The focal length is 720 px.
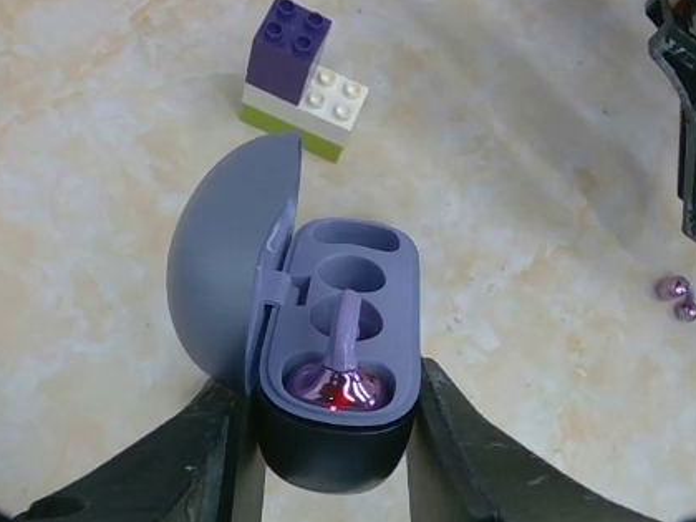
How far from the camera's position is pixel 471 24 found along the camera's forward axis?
496mm

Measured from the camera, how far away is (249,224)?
127mm

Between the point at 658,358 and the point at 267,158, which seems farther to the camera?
the point at 658,358

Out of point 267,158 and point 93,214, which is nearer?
point 267,158

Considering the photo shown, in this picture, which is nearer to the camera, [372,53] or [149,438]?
[149,438]

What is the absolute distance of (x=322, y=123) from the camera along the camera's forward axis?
404mm

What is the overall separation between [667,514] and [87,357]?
329 mm

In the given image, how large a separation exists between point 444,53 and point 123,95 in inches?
8.27

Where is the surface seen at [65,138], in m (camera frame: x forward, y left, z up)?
(0.401, 0.159, 0.069)

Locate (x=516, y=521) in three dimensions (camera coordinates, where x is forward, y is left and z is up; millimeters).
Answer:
(69, -16, -25)

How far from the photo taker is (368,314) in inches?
5.18

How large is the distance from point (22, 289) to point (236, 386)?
0.288m

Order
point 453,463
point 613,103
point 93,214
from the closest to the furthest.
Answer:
point 453,463, point 93,214, point 613,103

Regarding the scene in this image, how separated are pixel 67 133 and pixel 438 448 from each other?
0.359 metres

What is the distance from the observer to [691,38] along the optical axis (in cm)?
33.7

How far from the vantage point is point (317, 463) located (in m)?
0.118

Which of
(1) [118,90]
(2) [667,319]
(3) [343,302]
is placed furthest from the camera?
(2) [667,319]

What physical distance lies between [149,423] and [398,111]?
24.2 cm

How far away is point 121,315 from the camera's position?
0.373 metres

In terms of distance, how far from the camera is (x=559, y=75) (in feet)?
1.632

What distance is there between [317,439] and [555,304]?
1.125 ft

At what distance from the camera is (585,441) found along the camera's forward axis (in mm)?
405

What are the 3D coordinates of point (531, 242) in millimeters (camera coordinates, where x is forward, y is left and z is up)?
(444, -113, 11)
